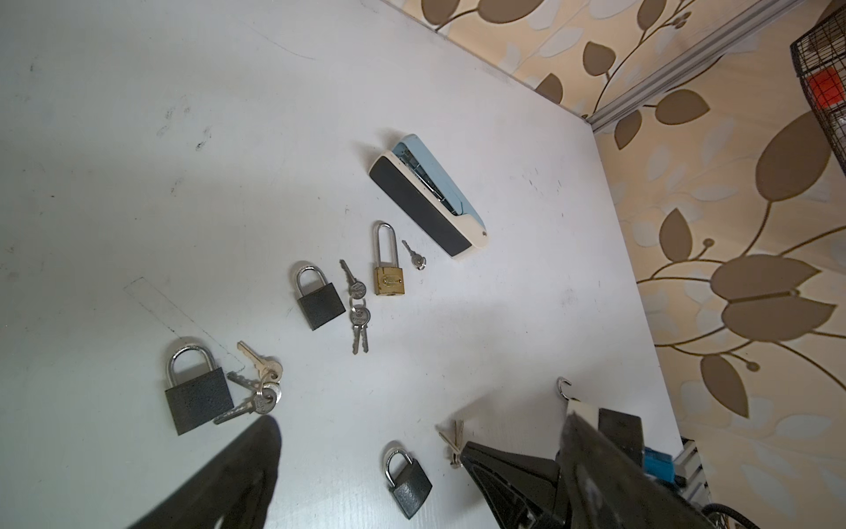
If the dark padlock at [198, 399] were mistakenly moved to exactly where the brass padlock at [389, 281] is, would it shift to the left or right? -> right
Quick one, camera's view: which side of the black padlock at [321, 305] is closer to the gripper, right or left? -> right
The dark padlock at [198, 399] is not as close as the brass padlock at [389, 281] to which side edge of the photo, right or left? -> right
